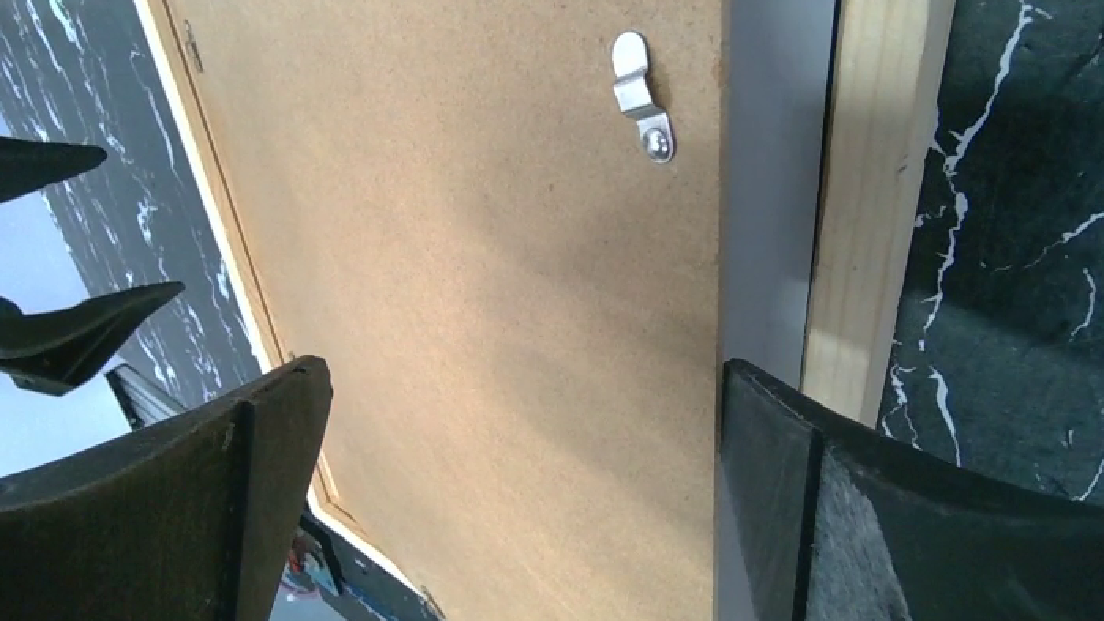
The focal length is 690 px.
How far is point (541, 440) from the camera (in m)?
0.208
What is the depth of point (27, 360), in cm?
32.6
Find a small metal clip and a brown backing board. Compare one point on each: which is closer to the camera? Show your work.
Small metal clip: pixel (637, 104), depth ≈ 13.1 cm
Brown backing board: pixel (484, 254), depth ≈ 19.1 cm
Comparison: 13.1 < 19.1
Closer: small metal clip
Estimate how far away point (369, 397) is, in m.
0.306
